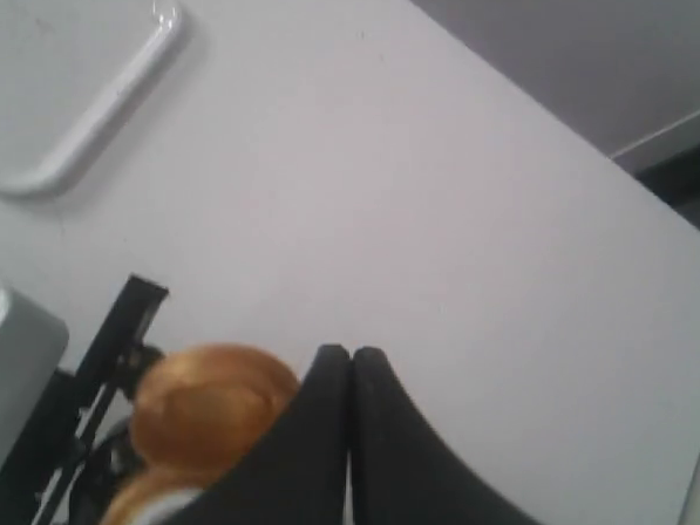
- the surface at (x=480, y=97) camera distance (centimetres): 50
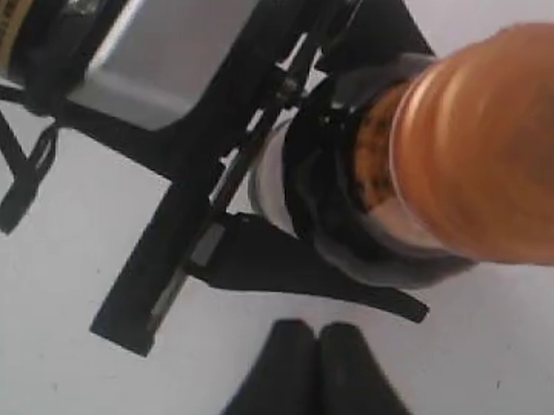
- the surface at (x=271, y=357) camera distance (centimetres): 10
